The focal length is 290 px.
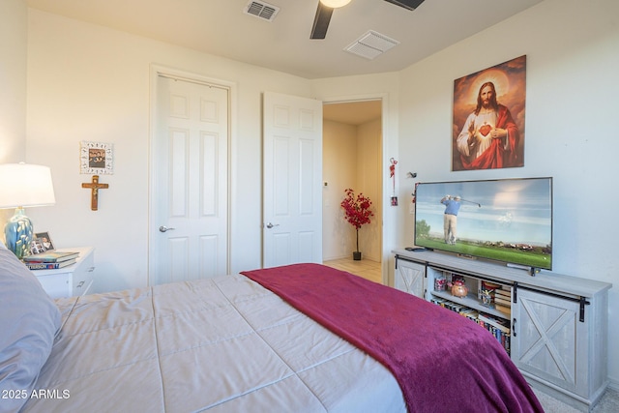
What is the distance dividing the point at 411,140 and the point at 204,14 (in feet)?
7.57

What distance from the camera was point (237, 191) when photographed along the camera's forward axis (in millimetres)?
3137

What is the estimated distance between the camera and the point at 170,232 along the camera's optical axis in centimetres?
284

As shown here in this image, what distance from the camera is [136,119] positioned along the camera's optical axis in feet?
8.61

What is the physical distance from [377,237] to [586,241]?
347 centimetres

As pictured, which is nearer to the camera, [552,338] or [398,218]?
[552,338]

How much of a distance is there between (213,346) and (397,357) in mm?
623

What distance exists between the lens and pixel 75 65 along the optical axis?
7.89 ft

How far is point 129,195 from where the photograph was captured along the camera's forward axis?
261 cm

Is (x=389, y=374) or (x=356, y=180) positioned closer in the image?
(x=389, y=374)

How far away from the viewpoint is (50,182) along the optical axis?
73.7 inches

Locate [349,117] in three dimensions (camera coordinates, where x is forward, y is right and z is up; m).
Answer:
(5.26, 0.73, 1.63)

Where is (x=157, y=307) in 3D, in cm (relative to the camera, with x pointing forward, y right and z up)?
(134, -71, -47)

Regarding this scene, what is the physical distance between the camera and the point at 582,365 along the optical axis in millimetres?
1652

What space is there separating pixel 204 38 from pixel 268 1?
0.85 meters

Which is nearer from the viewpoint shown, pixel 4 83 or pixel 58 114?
pixel 4 83

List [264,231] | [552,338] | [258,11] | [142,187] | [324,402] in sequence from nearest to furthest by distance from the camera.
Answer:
[324,402] < [552,338] < [258,11] < [142,187] < [264,231]

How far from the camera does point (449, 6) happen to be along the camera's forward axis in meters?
2.19

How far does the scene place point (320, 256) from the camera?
353 centimetres

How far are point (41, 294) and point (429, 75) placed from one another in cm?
340

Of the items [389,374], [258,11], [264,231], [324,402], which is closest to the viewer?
[324,402]

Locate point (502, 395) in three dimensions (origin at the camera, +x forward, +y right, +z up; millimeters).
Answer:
(1056, 709, -693)

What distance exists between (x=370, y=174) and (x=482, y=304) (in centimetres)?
350
